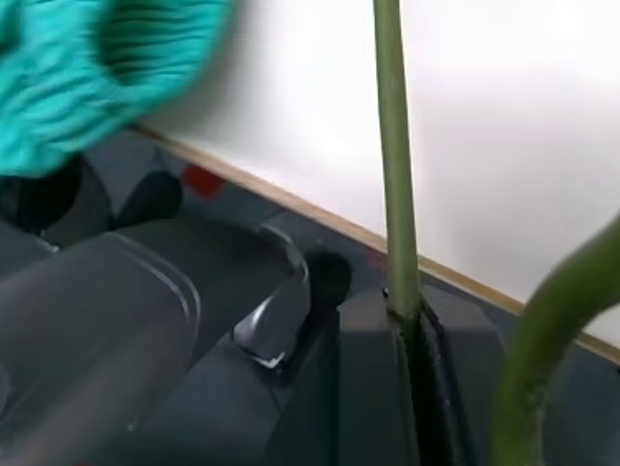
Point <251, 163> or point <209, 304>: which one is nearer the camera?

point <251, 163>

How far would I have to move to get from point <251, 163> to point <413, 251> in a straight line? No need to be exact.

7 cm

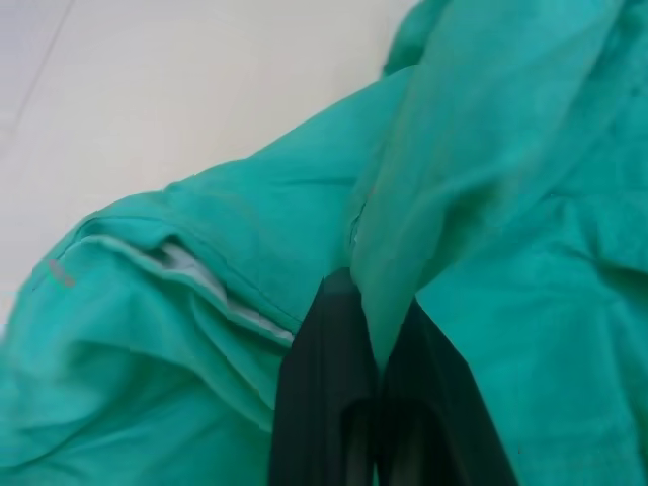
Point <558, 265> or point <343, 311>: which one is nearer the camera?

point <343, 311>

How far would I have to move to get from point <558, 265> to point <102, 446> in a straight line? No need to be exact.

15 cm

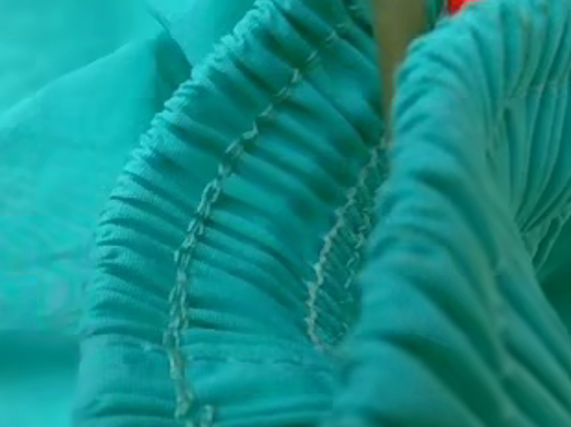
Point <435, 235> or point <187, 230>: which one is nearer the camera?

point <435, 235>

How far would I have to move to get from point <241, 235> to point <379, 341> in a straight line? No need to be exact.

3 cm

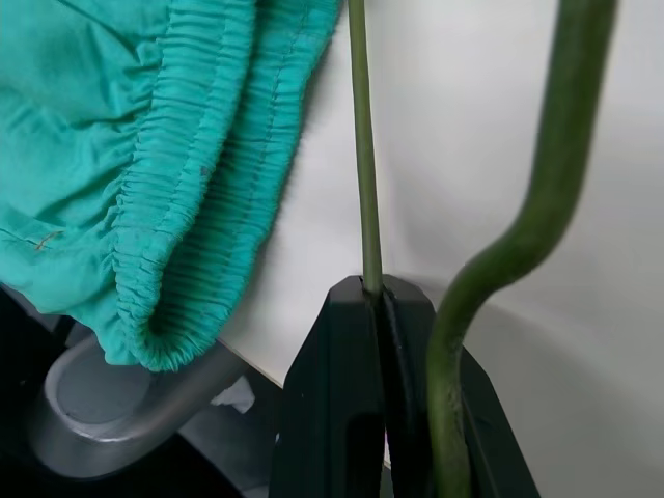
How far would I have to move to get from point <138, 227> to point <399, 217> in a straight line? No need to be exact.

6 cm

